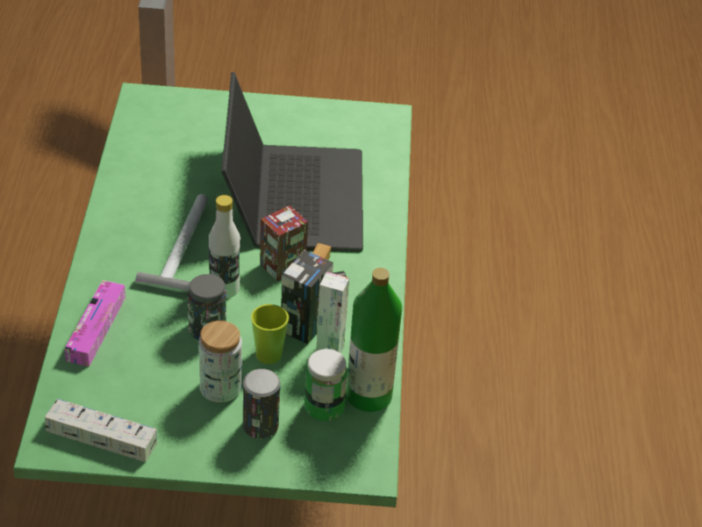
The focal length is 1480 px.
The spot at <284, 92> appears at a camera distance of 4.80 m.
The camera's distance to the box near <282, 241> comes out to 2.91 m.
The direct distance between the jar near <325, 385> and the bottle near <225, 247> works out to 0.37 m.
Weighing the jar near <325, 385> against the spot at <245, 84> for camera distance, the nearer is the jar near <325, 385>.
The bottle near <225, 247> is at a depth of 2.84 m.
Of the spot at <614, 469> and the spot at <221, 386>, the one farther from the camera is the spot at <614, 469>.
The 3D distance between the box near <282, 241> and the spot at <284, 92> comes to 1.96 m.
